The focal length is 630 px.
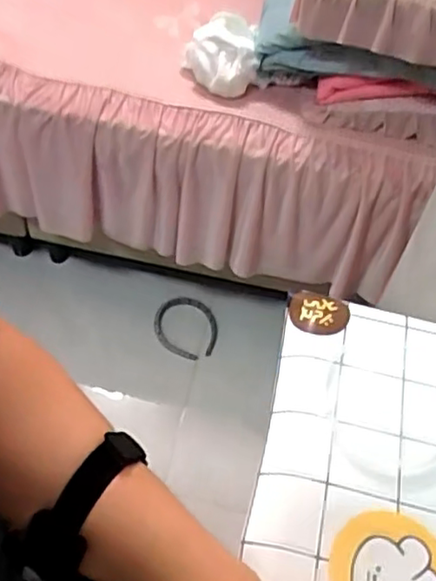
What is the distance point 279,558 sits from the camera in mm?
406

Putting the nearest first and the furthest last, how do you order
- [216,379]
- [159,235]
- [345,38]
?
[345,38] → [159,235] → [216,379]

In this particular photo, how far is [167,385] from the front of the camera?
1387 mm

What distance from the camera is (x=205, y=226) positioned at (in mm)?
1151

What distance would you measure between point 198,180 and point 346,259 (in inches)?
12.82

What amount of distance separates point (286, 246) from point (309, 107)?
0.26 m

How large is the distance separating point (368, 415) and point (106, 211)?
815mm

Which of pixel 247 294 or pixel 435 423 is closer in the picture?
pixel 435 423

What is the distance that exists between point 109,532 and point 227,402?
1.08 metres

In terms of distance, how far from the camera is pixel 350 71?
102.1 centimetres

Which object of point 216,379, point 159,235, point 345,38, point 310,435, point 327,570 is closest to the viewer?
point 327,570

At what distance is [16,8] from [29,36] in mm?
61

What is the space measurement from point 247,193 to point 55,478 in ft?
2.54

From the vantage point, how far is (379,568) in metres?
0.41

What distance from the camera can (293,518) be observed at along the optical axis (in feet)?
1.38

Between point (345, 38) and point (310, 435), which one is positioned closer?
point (310, 435)

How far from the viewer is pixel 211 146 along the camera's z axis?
1032 millimetres

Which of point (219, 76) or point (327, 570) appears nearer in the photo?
point (327, 570)

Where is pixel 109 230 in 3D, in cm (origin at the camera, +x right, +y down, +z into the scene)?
(-20.7, -11.5, 119.6)

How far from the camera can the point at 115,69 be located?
1300mm

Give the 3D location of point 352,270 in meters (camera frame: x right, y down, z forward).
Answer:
(0.256, -0.039, 1.199)

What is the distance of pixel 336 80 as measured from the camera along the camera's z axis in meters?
1.05

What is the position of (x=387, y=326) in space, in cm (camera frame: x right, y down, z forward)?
(13.9, 3.0, 51.7)
